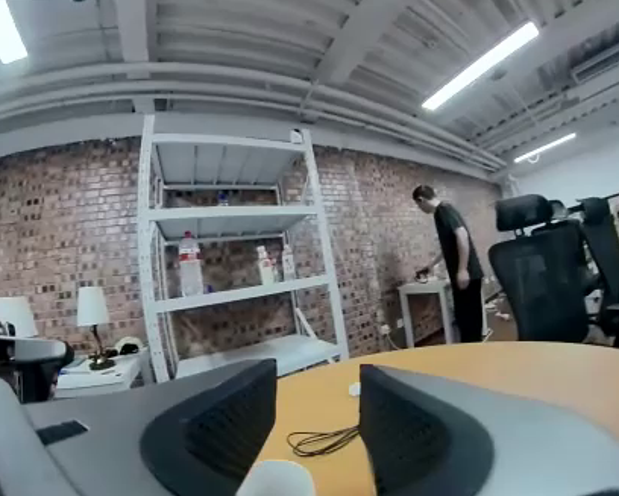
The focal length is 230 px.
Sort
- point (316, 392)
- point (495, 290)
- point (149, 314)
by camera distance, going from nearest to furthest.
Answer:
1. point (316, 392)
2. point (149, 314)
3. point (495, 290)

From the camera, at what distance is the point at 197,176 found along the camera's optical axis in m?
1.448

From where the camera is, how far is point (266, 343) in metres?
1.529

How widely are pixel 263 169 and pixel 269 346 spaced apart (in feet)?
3.895

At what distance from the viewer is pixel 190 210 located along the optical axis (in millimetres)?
1000

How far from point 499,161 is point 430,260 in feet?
8.379

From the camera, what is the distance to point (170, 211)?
3.142 feet

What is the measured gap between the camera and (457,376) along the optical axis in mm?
411

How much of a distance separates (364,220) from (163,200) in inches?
68.70

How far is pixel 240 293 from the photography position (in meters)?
1.032

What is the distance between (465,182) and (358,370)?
386.6 centimetres

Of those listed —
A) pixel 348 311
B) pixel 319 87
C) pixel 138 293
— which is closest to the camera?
pixel 138 293

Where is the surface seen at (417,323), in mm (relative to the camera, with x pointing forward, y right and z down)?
(2233, 1158, 816)

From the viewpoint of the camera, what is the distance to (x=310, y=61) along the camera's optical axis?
5.632 ft

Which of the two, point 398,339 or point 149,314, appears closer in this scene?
point 149,314

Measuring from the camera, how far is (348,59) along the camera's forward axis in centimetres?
150.5

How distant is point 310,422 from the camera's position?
1.243ft

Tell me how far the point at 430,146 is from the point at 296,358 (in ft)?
9.592

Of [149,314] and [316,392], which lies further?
[149,314]

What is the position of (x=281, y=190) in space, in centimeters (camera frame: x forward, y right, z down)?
(188.7, -23.7, -48.2)

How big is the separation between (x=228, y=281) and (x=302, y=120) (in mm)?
1647

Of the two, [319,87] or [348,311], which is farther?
[348,311]

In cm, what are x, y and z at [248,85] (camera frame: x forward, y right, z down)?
(170.1, -53.6, -138.0)
